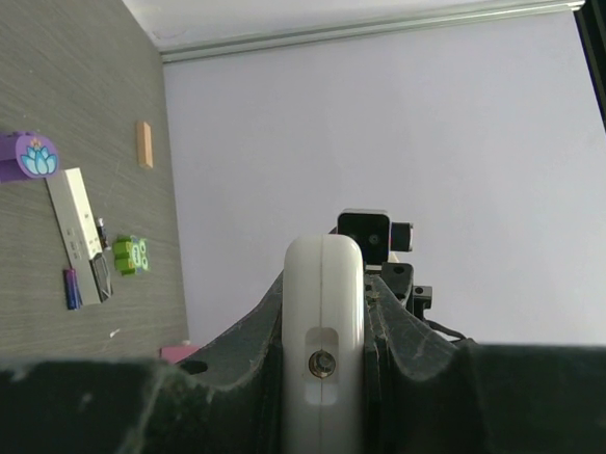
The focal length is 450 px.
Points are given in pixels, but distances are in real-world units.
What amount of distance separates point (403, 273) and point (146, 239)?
0.480 m

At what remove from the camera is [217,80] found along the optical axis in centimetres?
98.6

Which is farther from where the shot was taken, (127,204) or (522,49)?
(522,49)

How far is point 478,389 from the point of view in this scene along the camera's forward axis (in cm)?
3.6

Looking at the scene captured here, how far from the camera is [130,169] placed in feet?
2.342

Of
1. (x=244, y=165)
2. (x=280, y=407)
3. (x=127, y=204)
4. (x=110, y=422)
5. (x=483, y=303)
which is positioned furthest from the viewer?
(x=244, y=165)

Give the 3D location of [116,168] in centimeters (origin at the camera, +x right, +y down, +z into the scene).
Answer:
(-26.7, -8.4, 67.1)

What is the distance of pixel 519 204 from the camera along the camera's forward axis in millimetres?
896

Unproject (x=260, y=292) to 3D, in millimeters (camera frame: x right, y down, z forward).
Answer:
(-82, 129, 899)

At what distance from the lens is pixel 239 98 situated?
0.975 meters

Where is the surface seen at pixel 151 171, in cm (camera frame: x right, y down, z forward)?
(-26.3, -9.6, 80.6)

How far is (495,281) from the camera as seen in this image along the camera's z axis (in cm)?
87.5

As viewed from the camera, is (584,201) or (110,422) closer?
(110,422)

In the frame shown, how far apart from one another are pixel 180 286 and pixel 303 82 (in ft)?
1.624

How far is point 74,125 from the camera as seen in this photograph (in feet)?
1.867

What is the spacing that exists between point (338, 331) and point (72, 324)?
492 mm

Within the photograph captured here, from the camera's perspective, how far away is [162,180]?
33.71 inches

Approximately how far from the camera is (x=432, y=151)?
0.928 metres

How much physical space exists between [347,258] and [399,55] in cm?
97.8

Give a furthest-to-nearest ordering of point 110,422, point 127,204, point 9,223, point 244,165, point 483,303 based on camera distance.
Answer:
point 244,165
point 483,303
point 127,204
point 9,223
point 110,422

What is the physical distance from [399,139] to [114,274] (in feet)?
2.000

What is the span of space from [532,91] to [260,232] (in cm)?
66.0

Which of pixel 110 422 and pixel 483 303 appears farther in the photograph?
pixel 483 303
